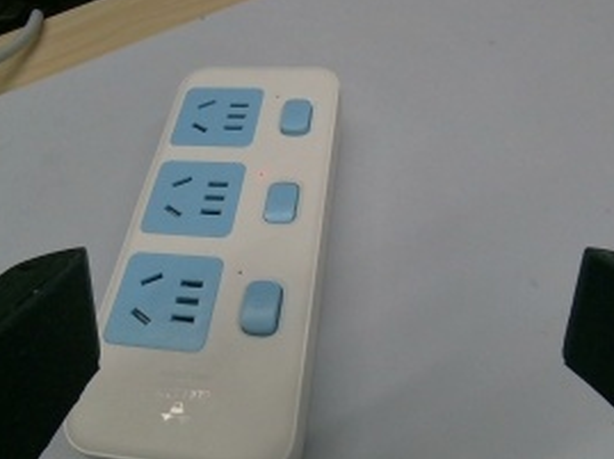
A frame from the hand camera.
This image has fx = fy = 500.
Q1. If you put the small blue switch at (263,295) next to the power strip on a table, which would be longer?
A1. the power strip

Q2. The power strip is the goal: which vertical direction on screen gets the small blue switch there?
A2. down

Q3. Which horizontal direction must the power strip itself travel to be centred in the picture?
A3. right

